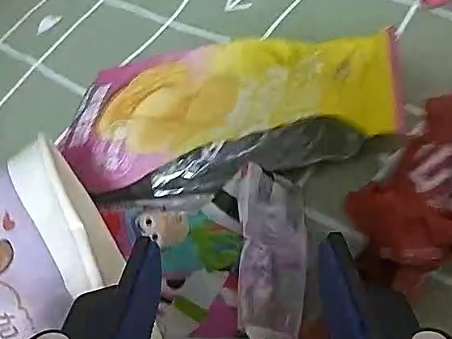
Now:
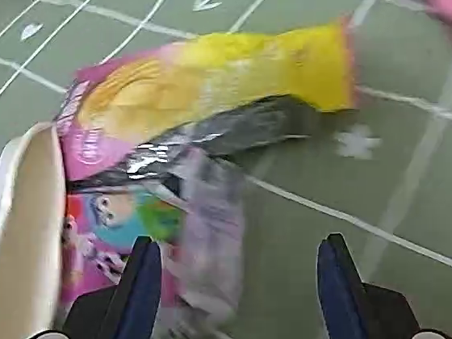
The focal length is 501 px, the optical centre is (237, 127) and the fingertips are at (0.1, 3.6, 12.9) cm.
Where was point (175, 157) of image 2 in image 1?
[202, 174]
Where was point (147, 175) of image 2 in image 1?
[174, 191]
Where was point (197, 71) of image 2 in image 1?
[229, 80]
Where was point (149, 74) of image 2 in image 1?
[176, 81]
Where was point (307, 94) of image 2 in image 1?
[350, 114]
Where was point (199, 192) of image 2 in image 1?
[256, 214]
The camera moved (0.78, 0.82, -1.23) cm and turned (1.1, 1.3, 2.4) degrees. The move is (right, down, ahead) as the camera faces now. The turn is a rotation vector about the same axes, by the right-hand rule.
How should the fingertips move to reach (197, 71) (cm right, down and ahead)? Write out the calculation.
In image 1: (229, 80)
Lens distortion: small
Corrected for the turn = (229, 80) rotated by (-1.1, -1.3, -2.4) degrees = (216, 90)
Parallax in x = 216 - 197 = 19 px
Pixels from centre = 216 - 237 = -21 px
Depth = (focal length · move right - pixels from centre · move ahead) / parallax = (501 · 0.78 - (-21) · (-1.23)) / 19 = (390.78 - 25.83) / 19 = 364.95 / 19 = 19.2 cm
Right of the camera = (x - centre x) · depth / focal length = (197 - 237) · 19.2 / 501 = -1.5 cm
Down from the camera = (y - centre y) · depth / focal length = (71 - 127) · 19.2 / 501 = -2.1 cm
From the fingertips = (right, down, depth) - fingertips = (-1.5, -2.1, 19.2) - (0.1, 3.6, 12.9) = (-1.6, -5.7, 6.3) cm
Between the fingers? no
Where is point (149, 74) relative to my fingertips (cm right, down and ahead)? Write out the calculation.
In image 1: (176, 81)
Lens distortion: small
Corrected for the turn = (176, 81) rotated by (-1.1, -1.3, -2.4) degrees = (163, 93)
Parallax in y = 93 - 74 = 19 px
Pixels from centre = 93 - 127 = -34 px
Depth = (focal length · move down - pixels from centre · move ahead) / parallax = (501 · 0.82 - (-34) · (-1.23)) / 19 = (410.82 - 41.82) / 19 = 369 / 19 = 19.4 cm
Right of the camera = (x - centre x) · depth / focal length = (149 - 237) · 19.4 / 501 = -3.4 cm
Down from the camera = (y - centre y) · depth / focal length = (74 - 127) · 19.4 / 501 = -2.1 cm
From the fingertips = (right, down, depth) - fingertips = (-3.4, -2.1, 19.4) - (0.1, 3.6, 12.9) = (-3.5, -5.7, 6.5) cm
Between the fingers? no
